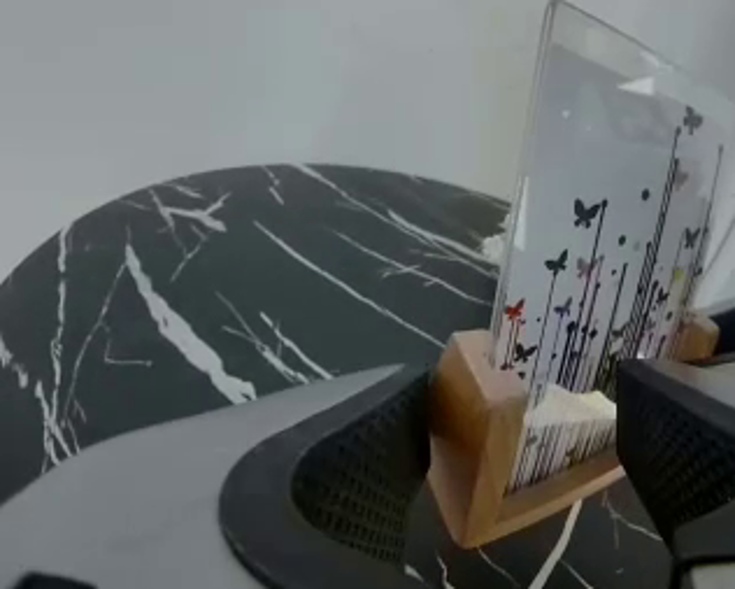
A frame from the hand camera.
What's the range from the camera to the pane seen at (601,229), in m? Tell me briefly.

The pane seen at (601,229) is at a depth of 0.07 metres.

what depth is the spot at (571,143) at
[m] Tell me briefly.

The spot at (571,143) lies at roughly 0.06 metres from the camera.

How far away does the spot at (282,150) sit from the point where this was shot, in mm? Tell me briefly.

From the lens, the spot at (282,150) is about 591 millimetres away.

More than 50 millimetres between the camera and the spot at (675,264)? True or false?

True

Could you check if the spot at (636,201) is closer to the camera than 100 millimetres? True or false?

True

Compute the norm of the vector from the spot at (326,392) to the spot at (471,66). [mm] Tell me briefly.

Between the spot at (326,392) and the spot at (471,66), the distance is 622 millimetres.

